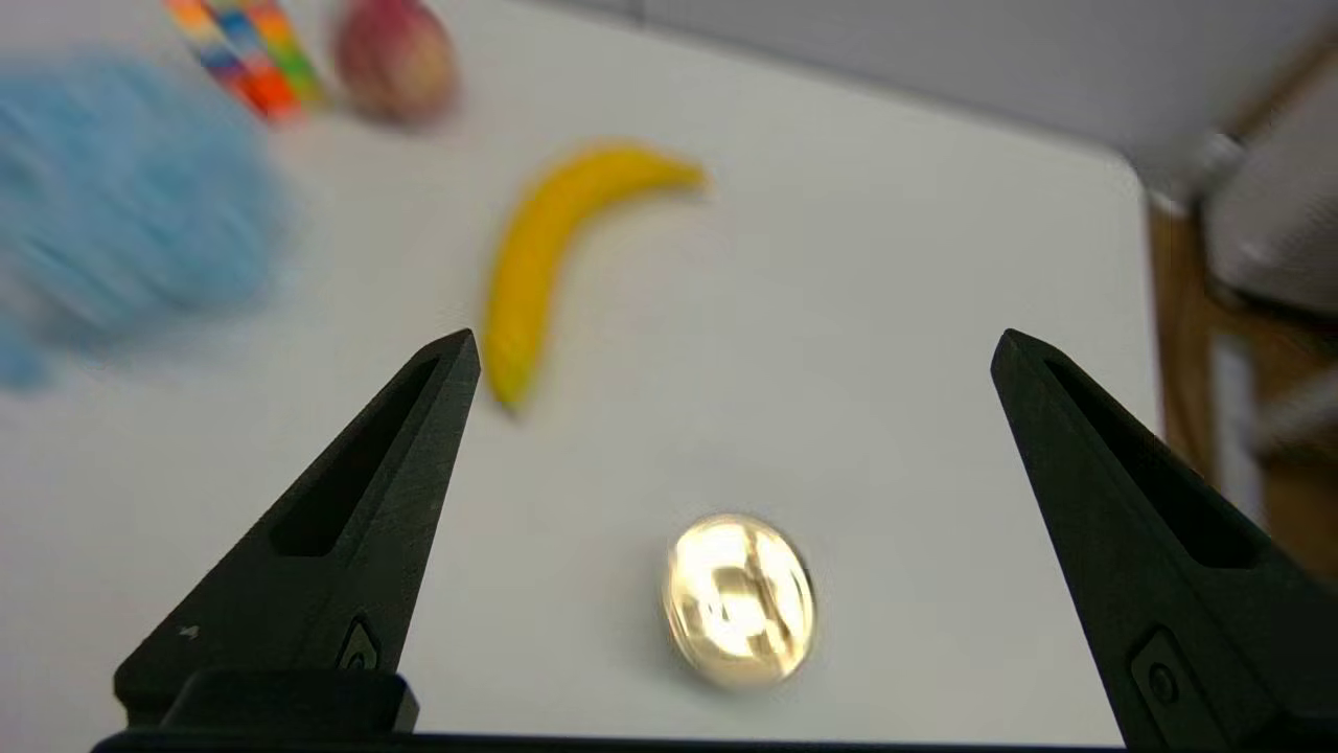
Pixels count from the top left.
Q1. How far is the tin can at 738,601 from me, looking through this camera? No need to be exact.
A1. 0.29 meters, roughly.

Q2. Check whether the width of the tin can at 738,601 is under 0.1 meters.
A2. Yes.

